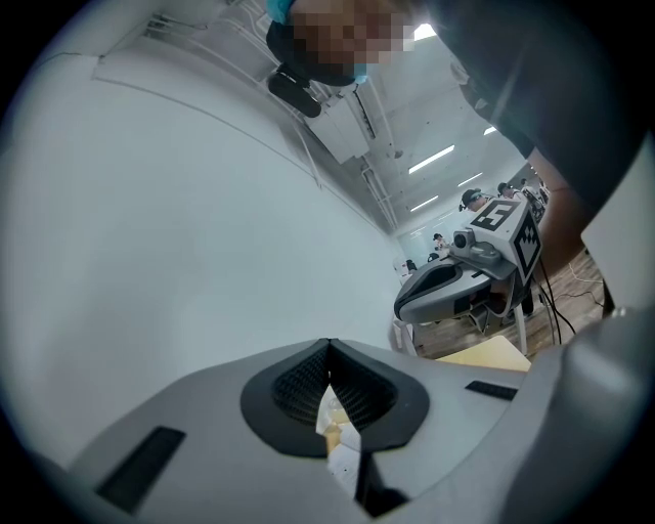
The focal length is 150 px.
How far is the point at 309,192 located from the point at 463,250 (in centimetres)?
108.5

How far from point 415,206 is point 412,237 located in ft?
4.45

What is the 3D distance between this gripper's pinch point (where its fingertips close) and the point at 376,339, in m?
0.96

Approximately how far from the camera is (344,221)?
4.830 feet

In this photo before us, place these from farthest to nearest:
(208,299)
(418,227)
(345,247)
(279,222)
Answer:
(418,227) → (345,247) → (279,222) → (208,299)

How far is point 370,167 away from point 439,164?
2.96m

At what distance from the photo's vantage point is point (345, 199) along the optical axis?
205.8 cm

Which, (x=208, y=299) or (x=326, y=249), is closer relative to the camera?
(x=208, y=299)

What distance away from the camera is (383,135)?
7.680 ft

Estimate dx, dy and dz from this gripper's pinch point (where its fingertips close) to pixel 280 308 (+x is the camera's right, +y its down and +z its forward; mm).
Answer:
(-155, 91, 351)

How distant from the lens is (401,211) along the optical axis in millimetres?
5492

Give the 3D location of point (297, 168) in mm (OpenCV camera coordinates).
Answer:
(-243, -751, 1105)

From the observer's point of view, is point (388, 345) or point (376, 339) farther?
point (388, 345)

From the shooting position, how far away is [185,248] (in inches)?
11.56

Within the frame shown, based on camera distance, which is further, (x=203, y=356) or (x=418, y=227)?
(x=418, y=227)

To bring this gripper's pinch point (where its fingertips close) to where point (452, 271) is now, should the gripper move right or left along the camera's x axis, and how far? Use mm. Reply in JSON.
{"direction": "right", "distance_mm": 155}

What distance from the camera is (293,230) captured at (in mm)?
699

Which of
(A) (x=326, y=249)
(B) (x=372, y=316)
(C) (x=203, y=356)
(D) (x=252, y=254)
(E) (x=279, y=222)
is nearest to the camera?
(C) (x=203, y=356)

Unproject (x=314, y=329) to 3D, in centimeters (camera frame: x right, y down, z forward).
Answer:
(-4.8, 24.3, 53.4)

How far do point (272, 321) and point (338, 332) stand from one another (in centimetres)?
32.7

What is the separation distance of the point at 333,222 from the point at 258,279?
0.89 meters

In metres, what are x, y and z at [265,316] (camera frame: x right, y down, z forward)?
(-0.175, 0.153, 0.404)

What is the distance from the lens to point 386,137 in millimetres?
2392

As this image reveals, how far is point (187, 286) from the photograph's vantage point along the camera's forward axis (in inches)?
10.61

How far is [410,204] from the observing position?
5.22 meters

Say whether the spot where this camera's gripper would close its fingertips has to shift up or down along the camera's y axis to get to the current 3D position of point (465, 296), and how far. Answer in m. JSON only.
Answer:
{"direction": "up", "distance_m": 0.020}

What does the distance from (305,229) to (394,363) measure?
2.552ft
